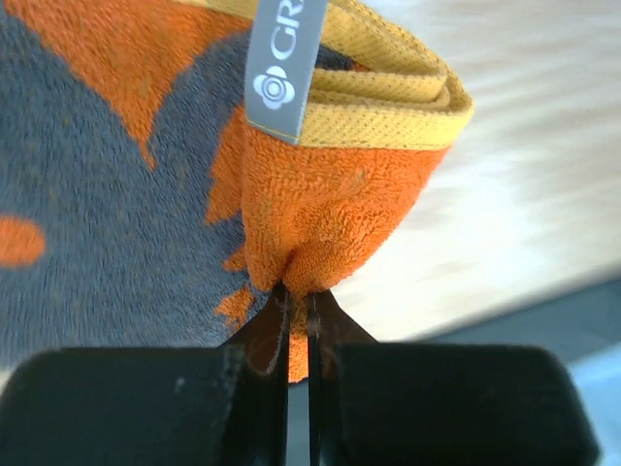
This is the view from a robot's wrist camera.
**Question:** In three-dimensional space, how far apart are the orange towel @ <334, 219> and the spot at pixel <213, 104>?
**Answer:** roughly 5.1 cm

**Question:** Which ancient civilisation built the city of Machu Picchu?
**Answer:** The Inca civilisation

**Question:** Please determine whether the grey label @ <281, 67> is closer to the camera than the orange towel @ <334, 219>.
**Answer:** yes

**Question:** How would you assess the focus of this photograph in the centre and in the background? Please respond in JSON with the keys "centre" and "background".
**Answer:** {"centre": "fairly sharp", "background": "blurred"}

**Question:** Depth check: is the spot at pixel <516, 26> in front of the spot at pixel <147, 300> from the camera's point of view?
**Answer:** yes

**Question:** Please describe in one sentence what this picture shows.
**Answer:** A black gripper is pinching a patterned fabric item, which resembles a towel in orange, dark grey and yellow, above a pale surface.

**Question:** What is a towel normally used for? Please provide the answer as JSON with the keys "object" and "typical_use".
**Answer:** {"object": "towel", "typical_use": "drying or wiping the body, hands or surfaces"}

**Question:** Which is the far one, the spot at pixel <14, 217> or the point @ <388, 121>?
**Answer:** the spot at pixel <14, 217>

